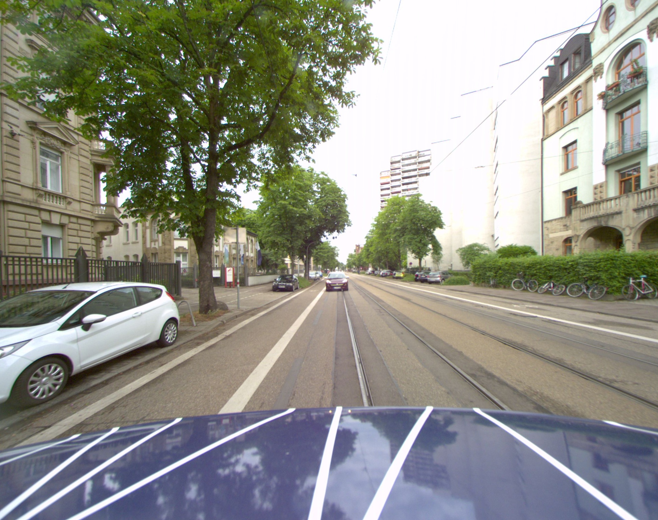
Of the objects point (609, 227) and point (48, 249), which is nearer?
point (48, 249)

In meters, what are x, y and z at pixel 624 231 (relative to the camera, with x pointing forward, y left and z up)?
(13.72, -15.89, 1.53)

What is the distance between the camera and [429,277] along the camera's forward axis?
28122 millimetres

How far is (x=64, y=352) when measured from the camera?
3760 mm

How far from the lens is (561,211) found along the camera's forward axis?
20322mm

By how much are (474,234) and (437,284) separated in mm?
14533

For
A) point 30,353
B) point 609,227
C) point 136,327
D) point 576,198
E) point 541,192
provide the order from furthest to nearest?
point 541,192, point 576,198, point 609,227, point 136,327, point 30,353

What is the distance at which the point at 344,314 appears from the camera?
32.4 ft

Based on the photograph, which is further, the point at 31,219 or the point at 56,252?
the point at 56,252

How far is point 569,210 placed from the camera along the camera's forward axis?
2025cm

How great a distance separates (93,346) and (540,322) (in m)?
10.5

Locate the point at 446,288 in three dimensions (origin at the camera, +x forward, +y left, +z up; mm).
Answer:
(21409, -9700, -2359)

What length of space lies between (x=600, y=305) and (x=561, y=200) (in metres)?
14.3

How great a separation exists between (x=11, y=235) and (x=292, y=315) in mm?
13164

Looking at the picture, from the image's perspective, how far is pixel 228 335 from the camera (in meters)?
7.39

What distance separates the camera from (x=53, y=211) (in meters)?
14.2

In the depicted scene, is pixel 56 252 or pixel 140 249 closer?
pixel 56 252

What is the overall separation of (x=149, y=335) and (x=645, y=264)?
57.1 feet

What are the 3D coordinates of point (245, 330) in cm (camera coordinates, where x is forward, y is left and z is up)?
(785, 242, -209)

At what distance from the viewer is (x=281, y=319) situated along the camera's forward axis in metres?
9.51

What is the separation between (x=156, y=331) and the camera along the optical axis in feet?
18.2

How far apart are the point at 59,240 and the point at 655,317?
25261 mm

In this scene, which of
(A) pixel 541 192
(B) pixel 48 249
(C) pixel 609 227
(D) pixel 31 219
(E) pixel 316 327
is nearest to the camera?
(E) pixel 316 327
